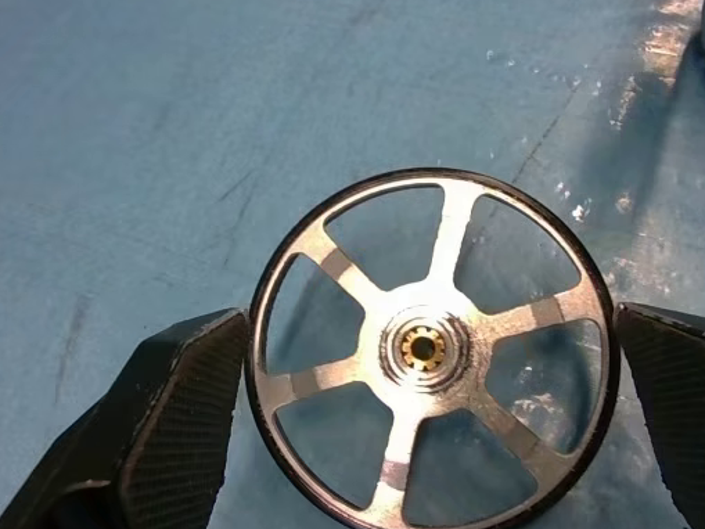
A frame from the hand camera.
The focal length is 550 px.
distance from camera to the spoked rotor at <432, 355>	119 mm.
the surface at <628, 92> camera distance	171 mm.
the surface at <288, 349> range from camera	156 mm.
the surface at <666, 146> z-depth	159 mm.
farther from lens, the surface at <443, 61> or the surface at <435, 326>	The surface at <443, 61>.
